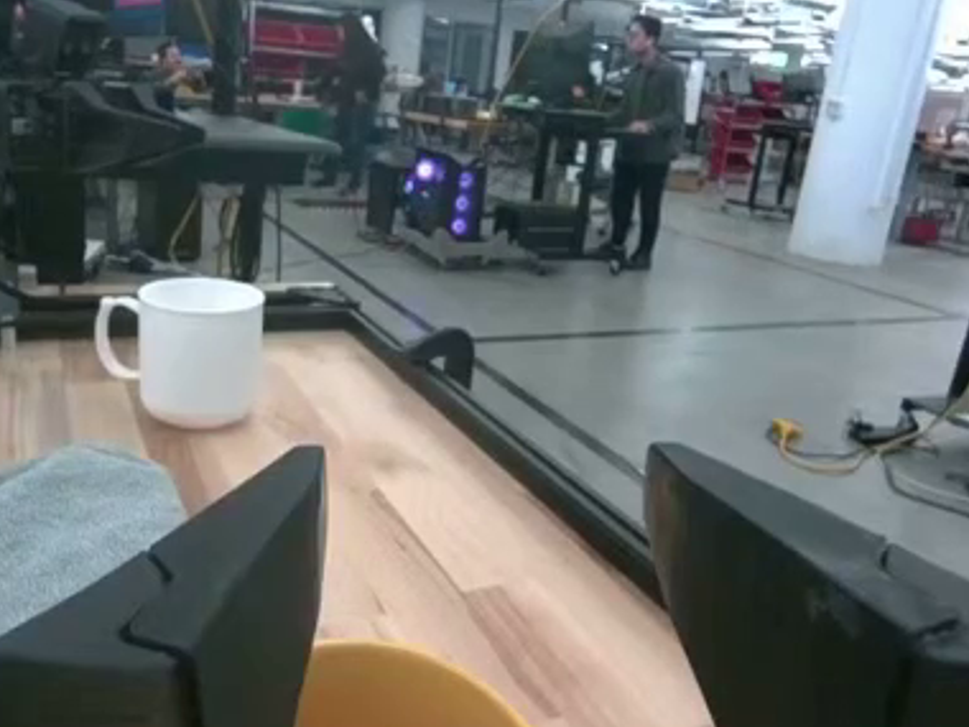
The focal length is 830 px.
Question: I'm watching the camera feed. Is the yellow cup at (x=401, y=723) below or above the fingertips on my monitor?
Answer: Below

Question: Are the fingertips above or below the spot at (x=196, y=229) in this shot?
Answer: Below

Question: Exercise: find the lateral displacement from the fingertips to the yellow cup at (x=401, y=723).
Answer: Left: 1.2 centimetres

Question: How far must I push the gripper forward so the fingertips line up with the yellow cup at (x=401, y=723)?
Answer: 7.0 centimetres

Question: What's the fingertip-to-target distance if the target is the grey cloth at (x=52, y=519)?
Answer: 35.2 centimetres

